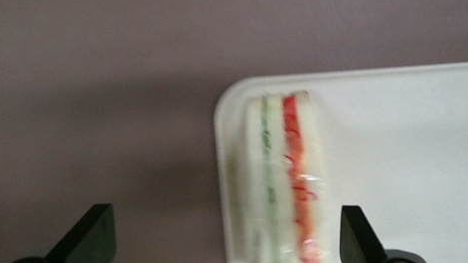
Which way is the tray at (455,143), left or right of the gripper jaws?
Right

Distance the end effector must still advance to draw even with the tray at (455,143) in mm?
149mm

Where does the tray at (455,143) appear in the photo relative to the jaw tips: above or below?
Above

